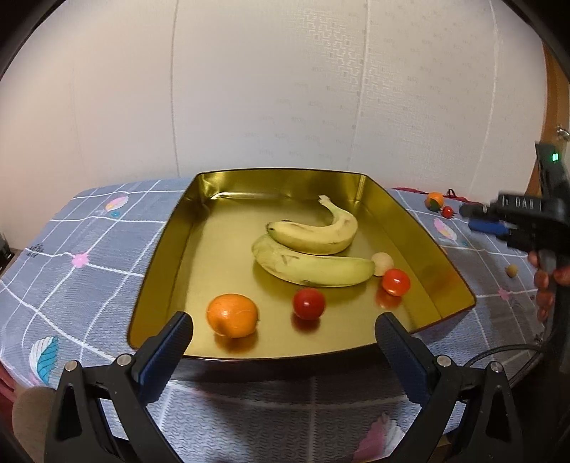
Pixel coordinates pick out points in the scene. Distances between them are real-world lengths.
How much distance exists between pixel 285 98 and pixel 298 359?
0.440 metres

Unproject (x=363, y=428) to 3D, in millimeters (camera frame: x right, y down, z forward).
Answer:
(57, 129, 108)

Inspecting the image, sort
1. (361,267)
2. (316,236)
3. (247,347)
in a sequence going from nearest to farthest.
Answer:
1. (247,347)
2. (361,267)
3. (316,236)

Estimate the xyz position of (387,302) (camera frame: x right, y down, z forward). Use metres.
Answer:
(0.107, 0.055, 0.202)

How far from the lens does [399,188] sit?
467mm

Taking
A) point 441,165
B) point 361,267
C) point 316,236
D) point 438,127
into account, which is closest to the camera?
point 361,267

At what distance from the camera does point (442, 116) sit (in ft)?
1.123

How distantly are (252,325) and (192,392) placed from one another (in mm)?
72

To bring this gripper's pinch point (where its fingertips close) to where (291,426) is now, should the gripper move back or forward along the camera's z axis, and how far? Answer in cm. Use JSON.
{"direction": "back", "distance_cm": 1.8}

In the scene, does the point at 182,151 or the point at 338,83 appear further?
the point at 182,151

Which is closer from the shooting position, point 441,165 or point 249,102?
point 249,102

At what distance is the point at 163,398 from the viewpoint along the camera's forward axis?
116 mm

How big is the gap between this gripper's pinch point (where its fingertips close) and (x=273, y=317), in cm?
6.1

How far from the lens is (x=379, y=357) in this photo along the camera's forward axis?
0.444ft

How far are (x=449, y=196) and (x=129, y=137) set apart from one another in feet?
2.773

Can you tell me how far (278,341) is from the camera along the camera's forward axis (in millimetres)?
167

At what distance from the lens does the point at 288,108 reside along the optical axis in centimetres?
37.7

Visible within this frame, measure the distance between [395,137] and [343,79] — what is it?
0.566ft

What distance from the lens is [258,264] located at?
23.5cm

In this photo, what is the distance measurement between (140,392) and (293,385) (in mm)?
116

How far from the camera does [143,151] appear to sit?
0.417 m

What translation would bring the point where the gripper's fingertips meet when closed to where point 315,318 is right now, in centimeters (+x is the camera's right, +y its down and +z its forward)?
(2.8, 2.4, 4.5)

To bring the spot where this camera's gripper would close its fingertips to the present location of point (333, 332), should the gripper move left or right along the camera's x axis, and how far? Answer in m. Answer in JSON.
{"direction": "right", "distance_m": 0.044}

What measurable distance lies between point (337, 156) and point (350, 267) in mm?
330

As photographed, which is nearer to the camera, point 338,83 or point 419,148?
point 338,83

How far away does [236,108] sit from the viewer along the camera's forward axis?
1.232 feet

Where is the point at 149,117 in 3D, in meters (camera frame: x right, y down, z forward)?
(-0.305, -0.300, 0.366)
